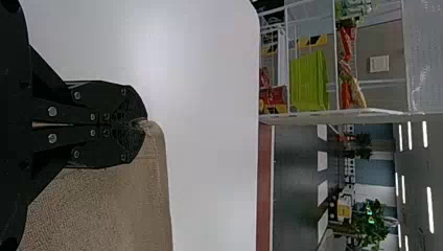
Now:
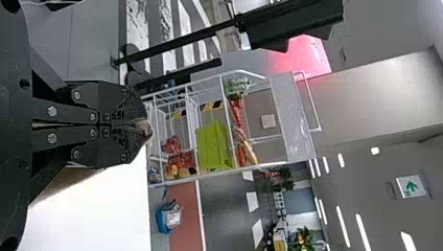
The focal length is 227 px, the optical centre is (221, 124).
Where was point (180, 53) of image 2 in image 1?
out of view
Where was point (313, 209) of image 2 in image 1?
[391, 184]
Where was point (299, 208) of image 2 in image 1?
[372, 180]
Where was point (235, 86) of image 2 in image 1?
[351, 8]
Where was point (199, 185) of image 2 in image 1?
[274, 132]
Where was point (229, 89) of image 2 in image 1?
[341, 12]
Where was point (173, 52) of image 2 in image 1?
out of view
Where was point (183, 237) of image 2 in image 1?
hidden
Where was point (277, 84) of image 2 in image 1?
[413, 7]
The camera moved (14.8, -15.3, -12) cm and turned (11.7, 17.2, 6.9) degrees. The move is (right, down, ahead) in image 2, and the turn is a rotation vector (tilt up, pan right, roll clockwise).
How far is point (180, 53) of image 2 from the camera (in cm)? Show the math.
In image 1: out of view, so can't triangulate
Depth by eye ~ 356.2 cm
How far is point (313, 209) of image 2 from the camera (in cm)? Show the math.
In image 1: (391, 184)
Lens distortion: small
Corrected for the turn = (391, 184) rotated by (-11.7, -17.2, -6.9) degrees = (316, 207)
Disparity in x = 316 - 313 = 3 px, too small to triangulate
Depth by eye ~ 1183.1 cm
